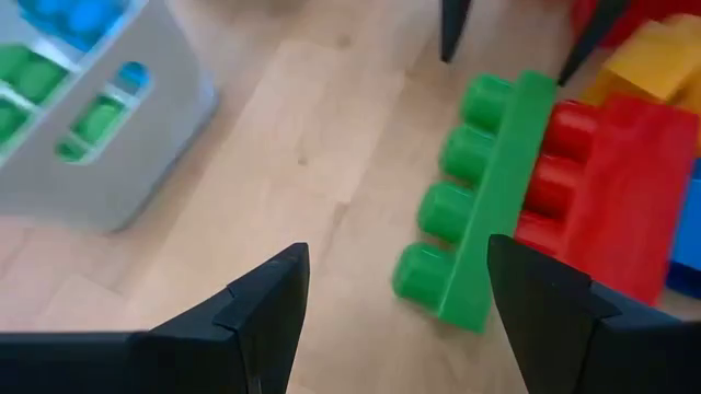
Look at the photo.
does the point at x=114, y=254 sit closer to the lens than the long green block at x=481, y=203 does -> Nope.
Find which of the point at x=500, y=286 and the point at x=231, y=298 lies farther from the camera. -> The point at x=500, y=286.
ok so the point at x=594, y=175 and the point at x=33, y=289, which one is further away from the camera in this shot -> The point at x=33, y=289.
